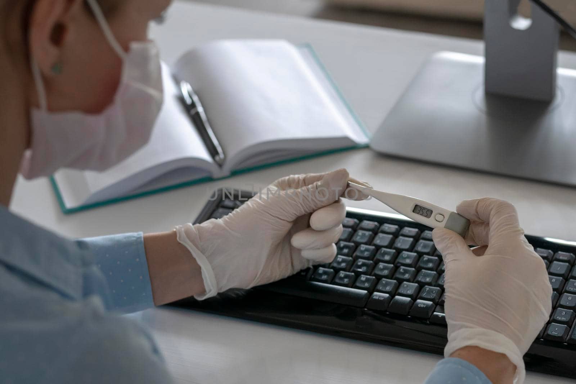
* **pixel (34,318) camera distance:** 0.582 m.
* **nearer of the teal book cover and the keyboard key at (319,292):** The keyboard key.
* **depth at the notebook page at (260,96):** 0.917 m.
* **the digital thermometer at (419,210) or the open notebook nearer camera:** The digital thermometer.
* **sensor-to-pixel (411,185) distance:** 0.832 m.
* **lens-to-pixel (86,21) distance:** 0.608 m.
